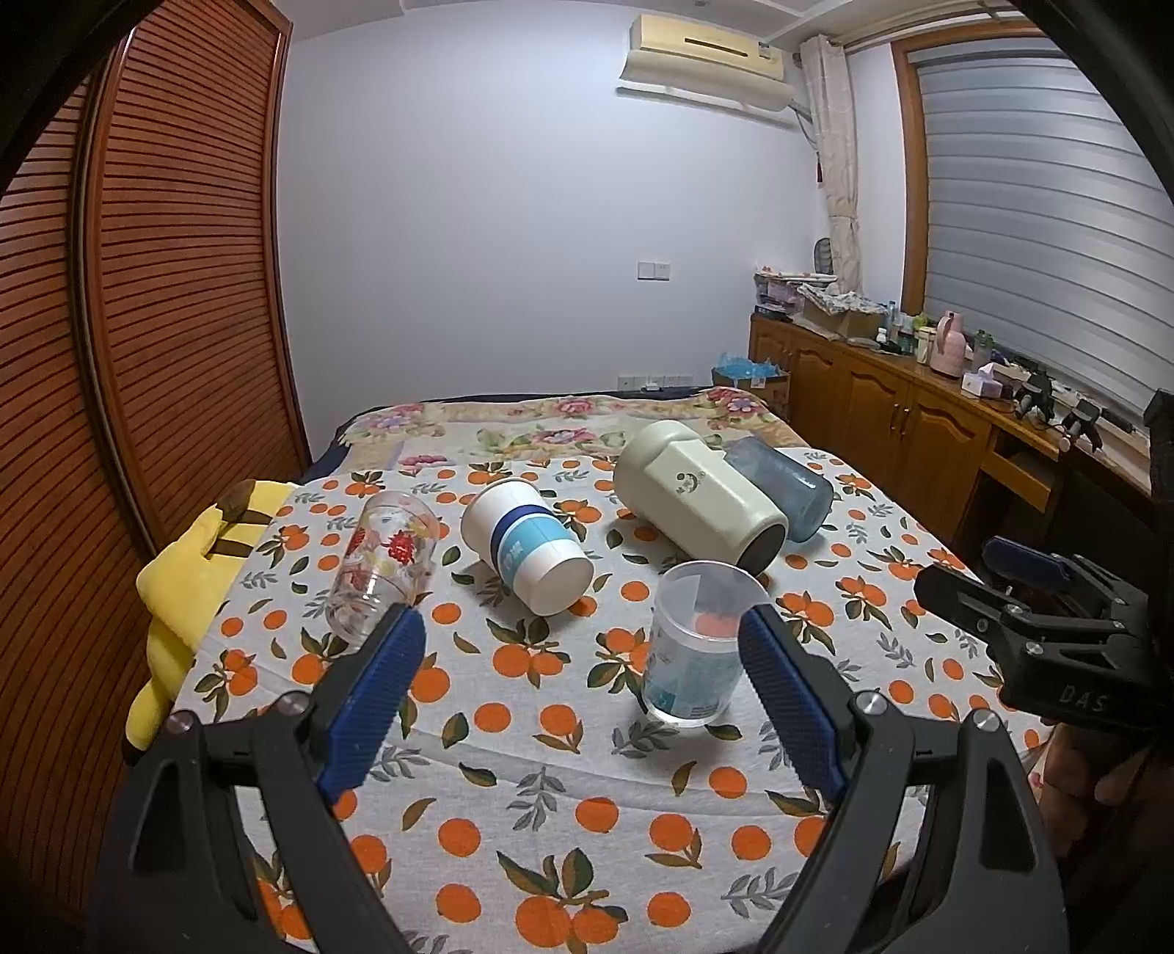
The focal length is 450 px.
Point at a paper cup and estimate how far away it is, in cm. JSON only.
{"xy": [511, 528], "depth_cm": 29.7}
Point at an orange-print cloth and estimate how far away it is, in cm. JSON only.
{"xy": [523, 809], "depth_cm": 17.8}
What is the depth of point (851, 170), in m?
1.54
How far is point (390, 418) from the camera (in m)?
1.31
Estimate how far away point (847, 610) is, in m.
0.30
